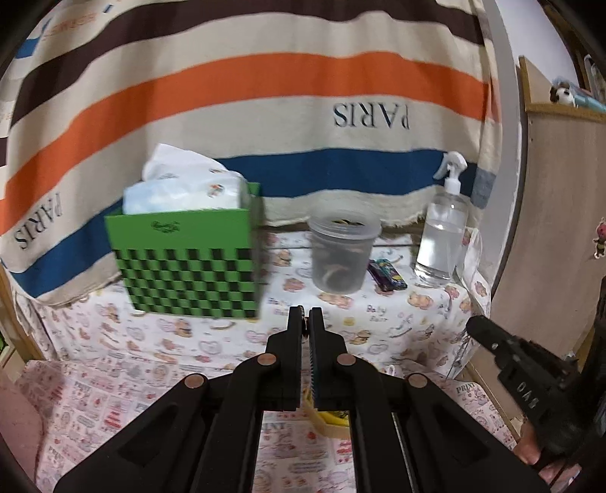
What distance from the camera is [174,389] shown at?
0.191 feet

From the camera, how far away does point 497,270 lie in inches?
12.43

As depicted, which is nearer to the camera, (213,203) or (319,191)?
(213,203)

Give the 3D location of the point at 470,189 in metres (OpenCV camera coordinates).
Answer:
(0.261, -0.099, 0.281)

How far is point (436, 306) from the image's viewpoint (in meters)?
0.317

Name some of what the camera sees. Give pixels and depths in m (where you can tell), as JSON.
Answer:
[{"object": "translucent plastic jar", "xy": [343, 252], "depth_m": 0.286}, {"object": "clear spray bottle", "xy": [443, 231]}, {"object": "green checkered box", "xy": [186, 266], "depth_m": 0.225}]

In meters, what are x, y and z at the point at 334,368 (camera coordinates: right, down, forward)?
(0.012, 0.041, 0.075)

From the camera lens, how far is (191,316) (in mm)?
282

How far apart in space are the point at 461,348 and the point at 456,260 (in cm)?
19.6

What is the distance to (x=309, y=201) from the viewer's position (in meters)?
0.340

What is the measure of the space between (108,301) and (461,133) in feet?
1.936

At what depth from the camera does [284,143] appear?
287 millimetres

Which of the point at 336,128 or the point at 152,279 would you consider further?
the point at 336,128

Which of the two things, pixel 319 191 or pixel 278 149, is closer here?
pixel 278 149

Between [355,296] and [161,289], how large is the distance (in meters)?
0.250

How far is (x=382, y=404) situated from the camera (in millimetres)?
55

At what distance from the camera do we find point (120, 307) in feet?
0.882

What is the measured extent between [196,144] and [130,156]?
0.099m
